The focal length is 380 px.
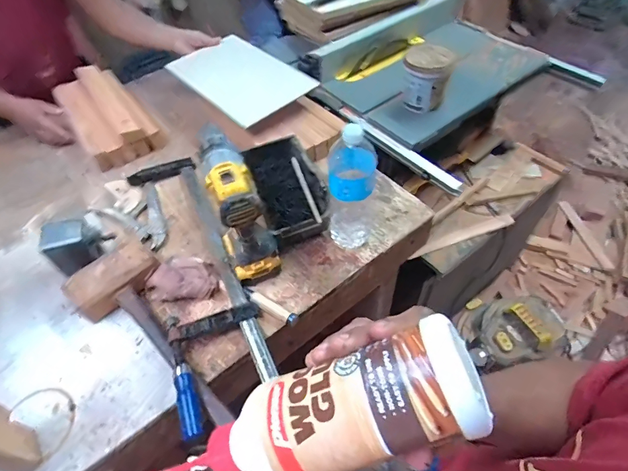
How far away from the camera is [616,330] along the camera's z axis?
1.398 m

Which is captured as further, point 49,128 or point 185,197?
point 49,128

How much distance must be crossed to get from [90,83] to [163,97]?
26.0 centimetres

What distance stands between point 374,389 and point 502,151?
1278 millimetres

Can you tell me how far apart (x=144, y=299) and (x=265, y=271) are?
0.218 meters

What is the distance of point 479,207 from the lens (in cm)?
118.0

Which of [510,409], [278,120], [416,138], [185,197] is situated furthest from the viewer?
[416,138]

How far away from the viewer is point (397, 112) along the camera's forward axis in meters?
0.987

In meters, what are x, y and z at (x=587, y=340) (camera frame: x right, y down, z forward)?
(1.009, 0.385, 1.413)

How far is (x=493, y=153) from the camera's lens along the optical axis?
1.280 meters

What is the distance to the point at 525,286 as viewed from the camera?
5.297ft

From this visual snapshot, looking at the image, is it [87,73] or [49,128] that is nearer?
[49,128]

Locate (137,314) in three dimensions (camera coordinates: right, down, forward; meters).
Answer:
(-0.304, 0.136, 0.661)

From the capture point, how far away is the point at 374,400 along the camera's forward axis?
20.5 cm

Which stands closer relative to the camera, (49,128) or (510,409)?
(510,409)

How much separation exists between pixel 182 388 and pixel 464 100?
95.2cm

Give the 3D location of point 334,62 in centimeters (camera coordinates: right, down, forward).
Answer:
(6.7, -56.7, 125.6)

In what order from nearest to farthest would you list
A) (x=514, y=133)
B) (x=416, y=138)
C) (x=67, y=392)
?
(x=67, y=392), (x=416, y=138), (x=514, y=133)

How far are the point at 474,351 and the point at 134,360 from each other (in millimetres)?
837

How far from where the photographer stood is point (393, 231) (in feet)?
2.505

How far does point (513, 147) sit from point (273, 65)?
0.831 metres

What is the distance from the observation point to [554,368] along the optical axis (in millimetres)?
386

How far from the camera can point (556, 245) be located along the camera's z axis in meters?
1.679
